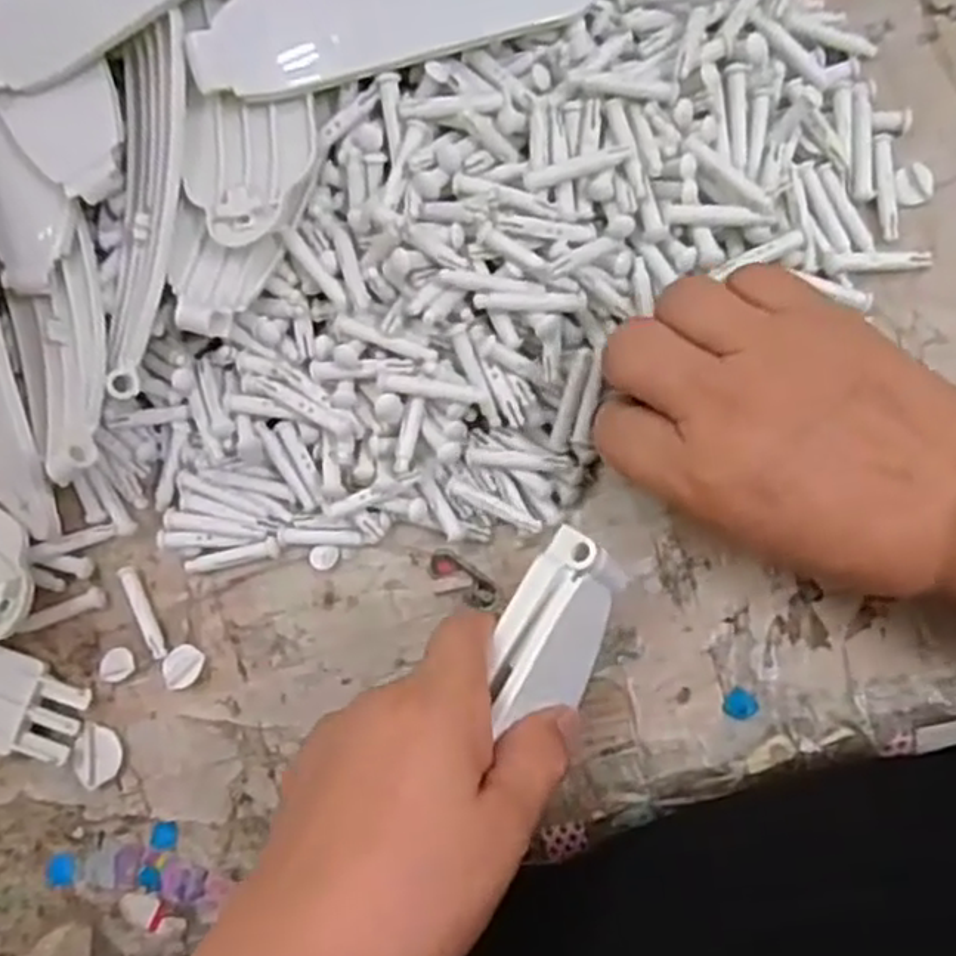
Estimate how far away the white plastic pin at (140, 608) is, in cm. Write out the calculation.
Endpoints: (124, 566), (164, 659)
True size: about 4.0 cm
Size in pixels = sqrt((164 - 124)^2 + (659 - 566)^2) = 101 px
Focal length: about 920 px
Distance = focal length * true size / size in pixels = 920 * 4.0 / 101 = 36.4 cm
